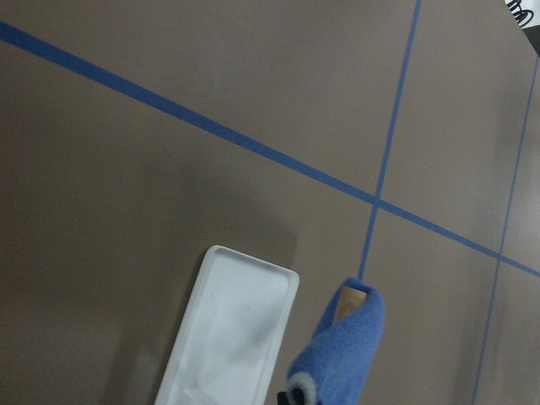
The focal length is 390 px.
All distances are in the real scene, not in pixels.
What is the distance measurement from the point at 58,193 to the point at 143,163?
2.37 inches

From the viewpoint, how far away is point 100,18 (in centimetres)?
26.3

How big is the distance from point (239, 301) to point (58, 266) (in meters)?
0.154

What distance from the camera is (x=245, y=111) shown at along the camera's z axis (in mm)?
342

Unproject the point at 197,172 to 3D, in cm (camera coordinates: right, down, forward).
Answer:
(-5.9, -2.6, 31.9)

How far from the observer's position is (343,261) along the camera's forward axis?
0.443 m

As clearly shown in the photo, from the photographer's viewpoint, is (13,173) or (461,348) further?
(461,348)

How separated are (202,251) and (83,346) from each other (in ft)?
0.358

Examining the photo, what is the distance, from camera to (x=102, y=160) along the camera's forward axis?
0.891 feet

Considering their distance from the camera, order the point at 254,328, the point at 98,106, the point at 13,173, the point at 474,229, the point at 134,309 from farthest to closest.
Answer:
the point at 474,229 > the point at 254,328 > the point at 134,309 > the point at 98,106 > the point at 13,173

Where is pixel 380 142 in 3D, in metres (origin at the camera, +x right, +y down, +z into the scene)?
(0.130, -0.075, 0.467)

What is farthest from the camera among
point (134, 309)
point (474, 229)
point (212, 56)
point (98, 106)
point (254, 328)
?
point (474, 229)

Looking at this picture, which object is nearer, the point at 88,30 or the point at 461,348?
the point at 88,30

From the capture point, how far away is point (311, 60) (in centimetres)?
38.6

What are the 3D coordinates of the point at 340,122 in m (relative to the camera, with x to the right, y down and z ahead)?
(0.075, -0.088, 0.420)

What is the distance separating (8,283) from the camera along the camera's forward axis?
0.243m

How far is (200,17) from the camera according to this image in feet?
1.012

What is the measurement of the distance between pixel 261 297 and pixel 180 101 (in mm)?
189

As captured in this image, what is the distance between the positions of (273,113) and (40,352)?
0.854 ft

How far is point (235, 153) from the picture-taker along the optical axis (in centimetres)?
34.0

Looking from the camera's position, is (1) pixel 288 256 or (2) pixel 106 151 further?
(1) pixel 288 256

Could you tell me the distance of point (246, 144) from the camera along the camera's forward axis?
1.137ft

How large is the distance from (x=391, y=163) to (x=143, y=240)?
0.318 meters
